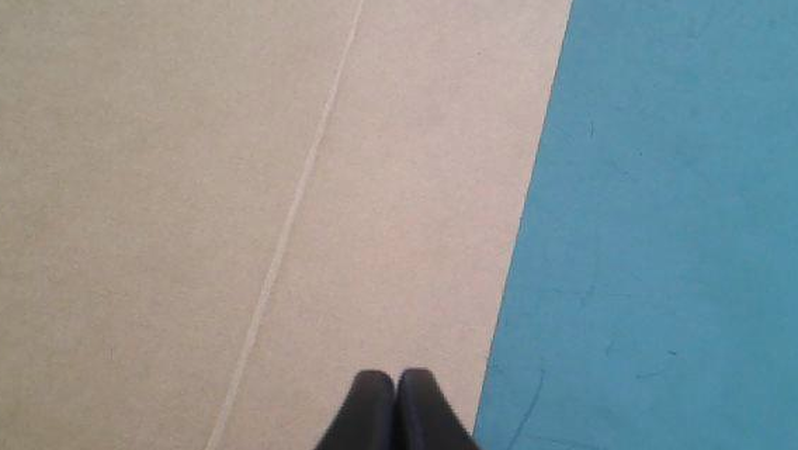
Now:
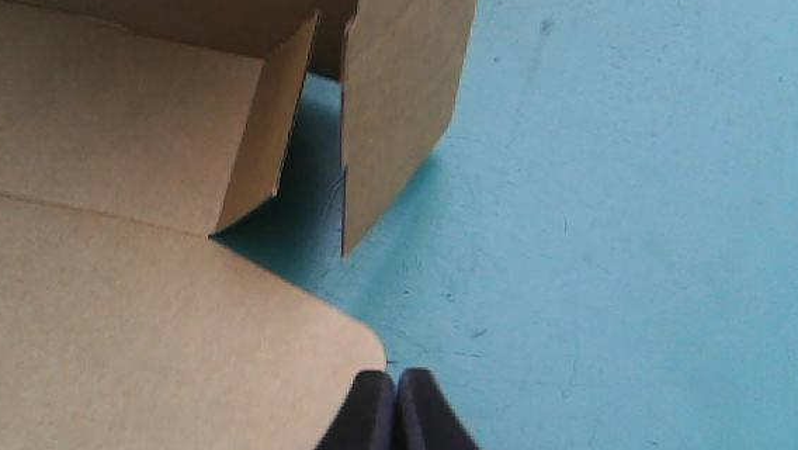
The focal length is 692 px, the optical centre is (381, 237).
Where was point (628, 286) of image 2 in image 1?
[655, 194]
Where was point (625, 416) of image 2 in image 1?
[646, 326]
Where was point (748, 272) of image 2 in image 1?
[782, 181]
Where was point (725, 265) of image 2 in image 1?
[759, 174]
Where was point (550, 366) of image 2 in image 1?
[569, 274]
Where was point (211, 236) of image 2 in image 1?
hidden
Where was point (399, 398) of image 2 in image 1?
on the gripper
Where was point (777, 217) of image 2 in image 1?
out of view
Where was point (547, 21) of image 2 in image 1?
out of view
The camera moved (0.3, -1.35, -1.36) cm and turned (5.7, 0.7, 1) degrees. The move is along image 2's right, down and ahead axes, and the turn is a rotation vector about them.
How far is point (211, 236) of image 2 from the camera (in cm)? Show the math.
In image 1: hidden, so can't triangulate
Depth: about 33.5 cm
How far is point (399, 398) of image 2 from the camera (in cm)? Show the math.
In image 1: it moves with the camera, so can't triangulate
Depth: about 10.6 cm
